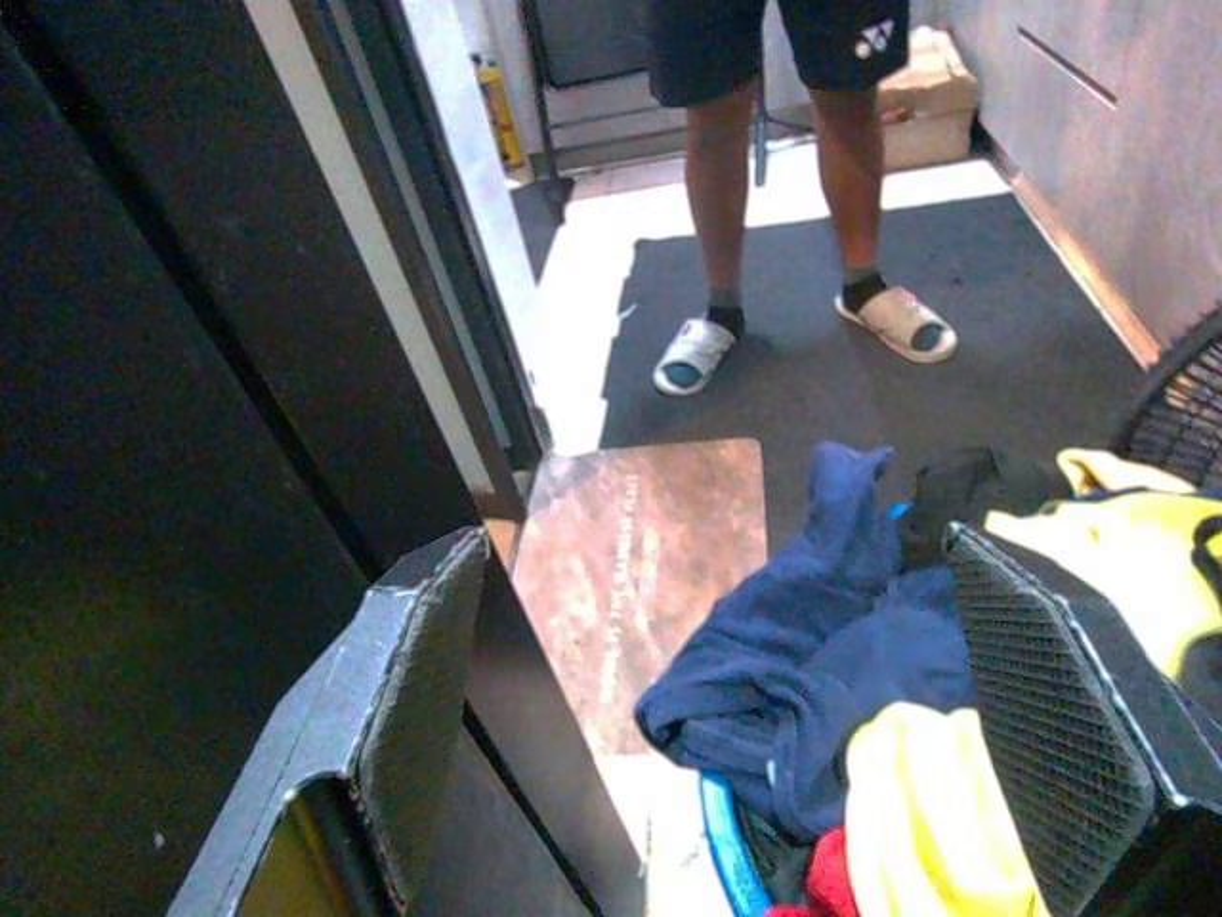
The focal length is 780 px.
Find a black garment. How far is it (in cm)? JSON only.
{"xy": [982, 478], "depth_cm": 39.8}
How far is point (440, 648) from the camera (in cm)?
9.1
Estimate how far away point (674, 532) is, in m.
1.074
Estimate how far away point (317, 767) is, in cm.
6.7
